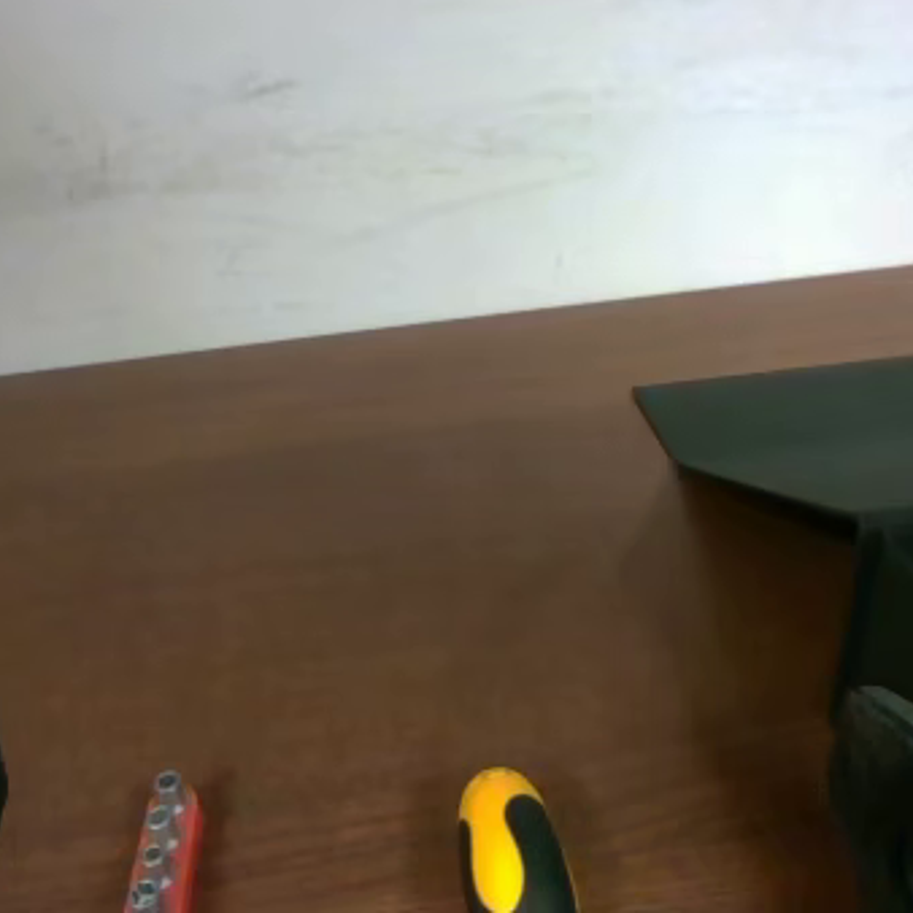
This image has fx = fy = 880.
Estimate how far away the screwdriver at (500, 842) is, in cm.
24.2
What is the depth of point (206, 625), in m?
0.38
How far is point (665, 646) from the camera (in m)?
0.34
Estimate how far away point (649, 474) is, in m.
0.45
